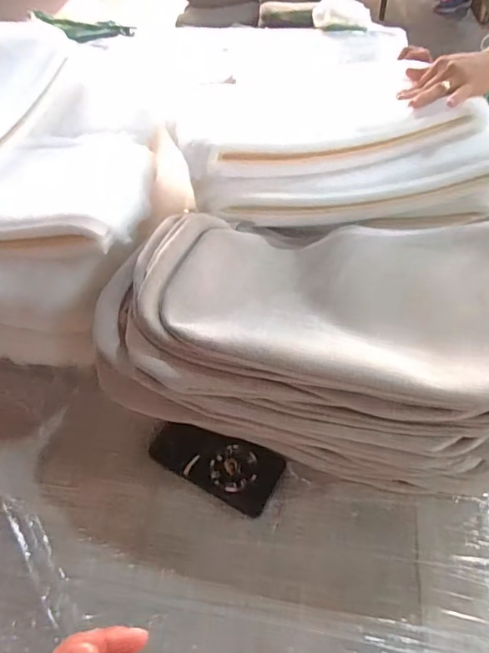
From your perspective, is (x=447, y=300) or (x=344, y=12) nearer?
(x=447, y=300)

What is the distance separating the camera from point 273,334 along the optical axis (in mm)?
481

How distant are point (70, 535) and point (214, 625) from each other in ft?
0.626

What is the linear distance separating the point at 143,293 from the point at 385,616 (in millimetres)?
418

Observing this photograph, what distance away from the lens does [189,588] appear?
1.670 ft

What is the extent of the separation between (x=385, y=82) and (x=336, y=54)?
0.225 meters

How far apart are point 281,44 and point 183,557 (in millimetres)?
1298

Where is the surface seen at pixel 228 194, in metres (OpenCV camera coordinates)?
(-0.021, -0.173, 0.613)

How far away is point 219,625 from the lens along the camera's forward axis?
0.486 m

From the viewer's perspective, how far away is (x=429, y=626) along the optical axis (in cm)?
47.4

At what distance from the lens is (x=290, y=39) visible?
1.333 m

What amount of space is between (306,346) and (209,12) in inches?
95.30

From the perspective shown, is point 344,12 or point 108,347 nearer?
point 108,347

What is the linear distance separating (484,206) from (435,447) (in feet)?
1.358

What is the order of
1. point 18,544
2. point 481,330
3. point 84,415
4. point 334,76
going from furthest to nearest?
point 334,76, point 84,415, point 18,544, point 481,330

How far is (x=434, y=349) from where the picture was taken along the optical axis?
0.471 m

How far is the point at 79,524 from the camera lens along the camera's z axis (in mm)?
552

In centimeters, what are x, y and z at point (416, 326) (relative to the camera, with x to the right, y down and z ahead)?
(18.8, 0.0, 51.1)

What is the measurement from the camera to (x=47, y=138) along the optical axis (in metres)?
0.690

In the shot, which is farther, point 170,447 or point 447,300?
point 170,447

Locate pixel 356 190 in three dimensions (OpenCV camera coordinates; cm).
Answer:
(16.3, -19.7, 67.9)

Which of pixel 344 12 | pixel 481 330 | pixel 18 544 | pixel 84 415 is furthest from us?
pixel 344 12

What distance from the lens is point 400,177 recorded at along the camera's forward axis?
27.07 inches
